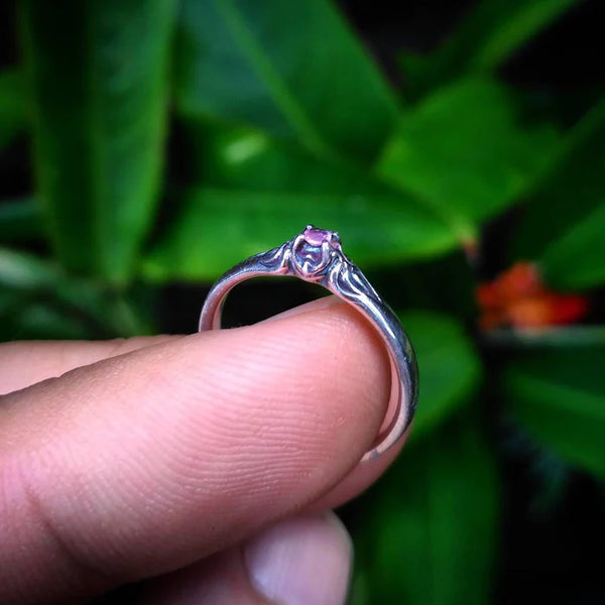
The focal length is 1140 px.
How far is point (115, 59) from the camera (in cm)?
13.6
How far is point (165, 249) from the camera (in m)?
0.14
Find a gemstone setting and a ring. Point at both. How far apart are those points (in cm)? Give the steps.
Gemstone setting: at (314, 250), depth ≈ 9.7 cm
Ring: at (349, 287), depth ≈ 9.6 cm
Gap across the image ≈ 0.4 cm
Depth gap = 9.7 − 9.6 = 0.1 cm
Straight-line distance = √(gap across the image² + depth gap²) = √(0.4² + 0.1²) = 0.4 cm
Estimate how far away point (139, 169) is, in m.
0.14
